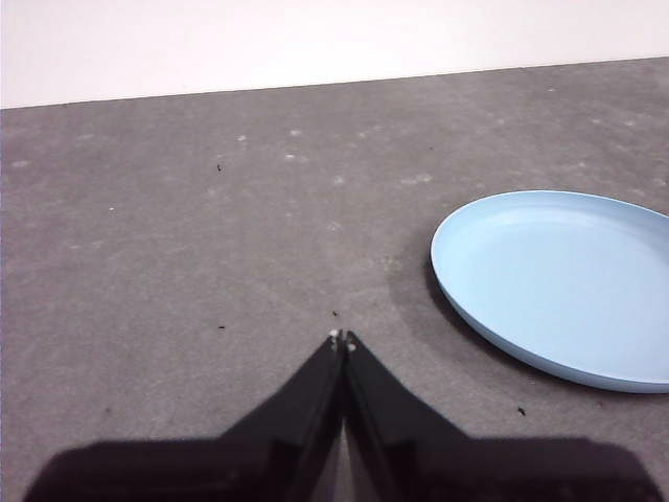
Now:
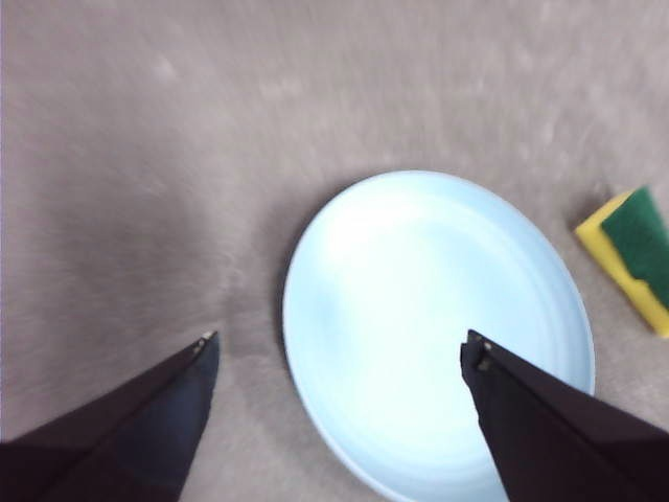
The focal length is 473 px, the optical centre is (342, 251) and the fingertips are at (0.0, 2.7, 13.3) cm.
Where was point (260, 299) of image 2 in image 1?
[415, 275]
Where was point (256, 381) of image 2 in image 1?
[418, 319]
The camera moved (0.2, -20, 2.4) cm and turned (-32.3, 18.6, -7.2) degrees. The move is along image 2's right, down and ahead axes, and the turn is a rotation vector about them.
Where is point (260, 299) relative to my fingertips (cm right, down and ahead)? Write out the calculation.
Same point in image 1: (415, 275)
Lens distortion: small
Corrected for the turn = (415, 275) rotated by (32.3, -18.6, 7.2) degrees = (270, -18)
Shift in y = -18 − 299 = -317 px
Pixels from centre = -18 − 251 = -269 px
Depth = (focal length × move down − pixels from centre × move ahead) / shift = (473 × (-20) − (-269) × 2.4) / (-317) = (-9460 − (-645.6)) / (-317) = -8814.4 / (-317) = 27.8 cm
Right of the camera = (x − centre x) × depth / focal length = (260 − 342) × 27.8 / 473 = -4.8 cm
Down from the camera = (y − centre y) × depth / focal length = (299 − 251) × 27.8 / 473 = 2.8 cm
From the fingertips = (right, down, depth) − fingertips = (-4.8, 2.8, 27.8) − (0.0, 2.7, 13.3) = (-4.8, 0.1, 14.5) cm
Is that point where the fingertips would close? no
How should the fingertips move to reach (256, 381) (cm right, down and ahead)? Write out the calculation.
Same point in image 1: (418, 319)
Lens distortion: small
Corrected for the turn = (418, 319) rotated by (32.3, -18.6, 7.2) degrees = (267, 37)
Shift in y = 37 − 381 = -344 px
Pixels from centre = 37 − 251 = -214 px
Depth = (focal length × move down − pixels from centre × move ahead) / shift = (473 × (-20) − (-214) × 2.4) / (-344) = (-9460 − (-513.6)) / (-344) = -8946.4 / (-344) = 26.0 cm
Right of the camera = (x − centre x) × depth / focal length = (256 − 342) × 26.0 / 473 = -4.7 cm
Down from the camera = (y − centre y) × depth / focal length = (381 − 251) × 26.0 / 473 = 7.1 cm
From the fingertips = (right, down, depth) − fingertips = (-4.7, 7.1, 26.0) − (0.0, 2.7, 13.3) = (-4.7, 4.4, 12.7) cm
Is that point where the fingertips would close? no
